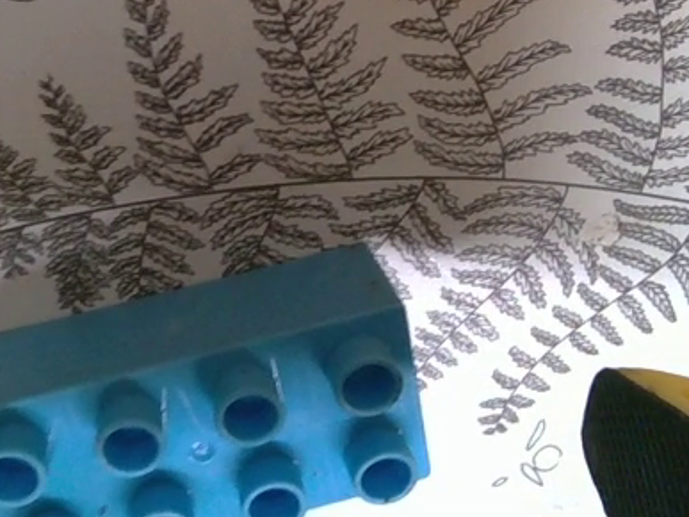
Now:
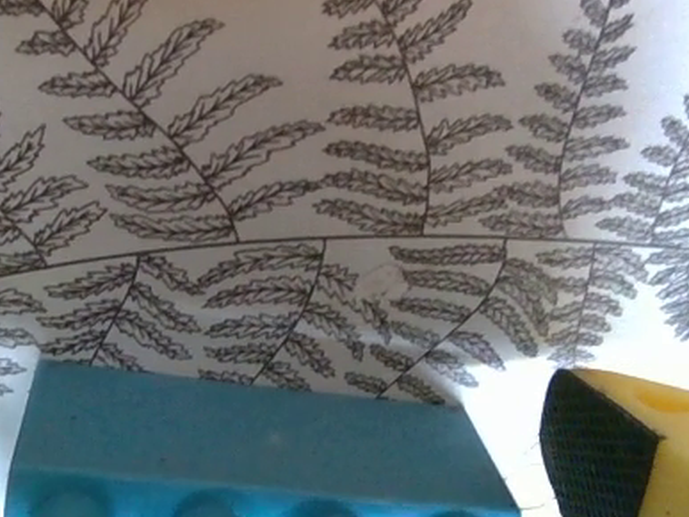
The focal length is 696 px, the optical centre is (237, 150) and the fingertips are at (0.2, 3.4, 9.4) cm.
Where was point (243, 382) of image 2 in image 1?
[473, 304]
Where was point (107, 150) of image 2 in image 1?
[427, 86]
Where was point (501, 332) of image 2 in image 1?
[679, 286]
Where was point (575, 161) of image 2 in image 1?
out of view
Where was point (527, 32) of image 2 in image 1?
out of view
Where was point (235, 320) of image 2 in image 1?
[483, 246]
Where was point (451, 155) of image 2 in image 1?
[677, 129]
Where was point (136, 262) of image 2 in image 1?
[421, 185]
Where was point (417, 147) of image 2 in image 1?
[654, 118]
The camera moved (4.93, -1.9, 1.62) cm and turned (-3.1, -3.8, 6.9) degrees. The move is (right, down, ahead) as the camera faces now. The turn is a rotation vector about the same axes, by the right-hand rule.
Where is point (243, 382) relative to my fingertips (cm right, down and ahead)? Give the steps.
In image 1: (473, 304)
Lens distortion: small
With the camera's turn undone = (473, 304) rotated by (3.1, 3.8, -6.9) degrees = (538, 236)
Parallax in x = 538 - 243 = 295 px
Pixels from centre = 538 - 237 = 301 px
Depth = (focal length · move right - pixels from centre · move ahead) / parallax = (696 · 4.93 - 301 · 1.62) / 295 = (3431.28 - 487.62) / 295 = 2943.66 / 295 = 10.0 cm
Right of the camera = (x - centre x) · depth / focal length = (243 - 237) · 10.0 / 696 = 0.1 cm
Down from the camera = (y - centre y) · depth / focal length = (382 - 150) · 10.0 / 696 = 3.3 cm
From the fingertips = (right, down, depth) - fingertips = (0.1, 3.3, 10.0) - (0.2, 3.4, 9.4) = (-0.1, -0.1, 0.6) cm
Between the fingers? maybe
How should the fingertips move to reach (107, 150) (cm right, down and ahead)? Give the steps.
In image 1: (427, 86)
Lens distortion: small
With the camera's turn undone = (427, 86) rotated by (3.1, 3.8, -6.9) degrees = (467, 20)
Parallax in x = 467 - 107 = 360 px
Pixels from centre = 467 - 237 = 230 px
Depth = (focal length · move right - pixels from centre · move ahead) / parallax = (696 · 4.93 - 230 · 1.62) / 360 = (3431.28 - 372.6) / 360 = 3058.68 / 360 = 8.5 cm
Right of the camera = (x - centre x) · depth / focal length = (107 - 237) · 8.5 / 696 = -1.6 cm
Down from the camera = (y - centre y) · depth / focal length = (150 - 150) · 8.5 / 696 = 0.0 cm
From the fingertips = (right, down, depth) - fingertips = (-1.6, 0.0, 8.5) - (0.2, 3.4, 9.4) = (-1.8, -3.4, -0.9) cm
Between the fingers? no
